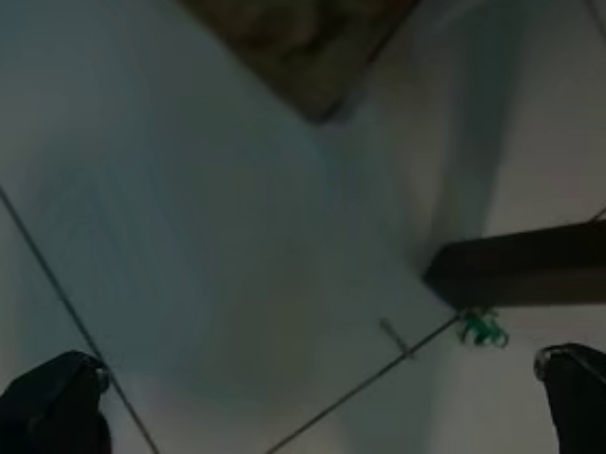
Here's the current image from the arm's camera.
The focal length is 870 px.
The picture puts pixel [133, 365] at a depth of 0.647 m.
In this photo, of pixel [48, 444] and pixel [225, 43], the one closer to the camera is pixel [48, 444].
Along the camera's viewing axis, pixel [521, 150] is 0.819 m out.
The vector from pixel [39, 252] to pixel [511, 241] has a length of 0.360 m.
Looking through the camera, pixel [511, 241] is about 0.684 m away.
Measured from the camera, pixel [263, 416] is 0.678 m away.
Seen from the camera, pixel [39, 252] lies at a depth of 0.633 m.
